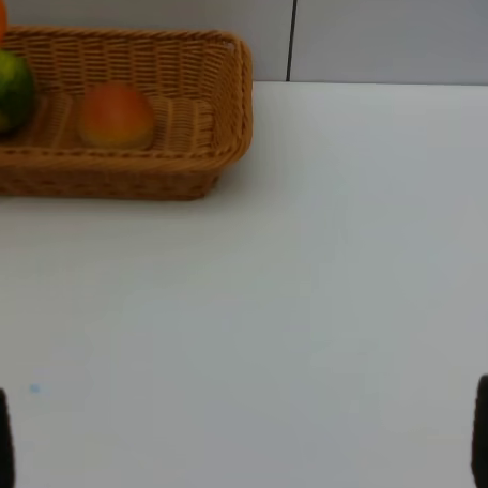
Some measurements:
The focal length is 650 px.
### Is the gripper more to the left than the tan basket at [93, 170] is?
no

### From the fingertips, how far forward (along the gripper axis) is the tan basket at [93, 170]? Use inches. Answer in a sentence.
The approach depth from the fingertips to the tan basket at [93, 170] is about 15.5 inches.

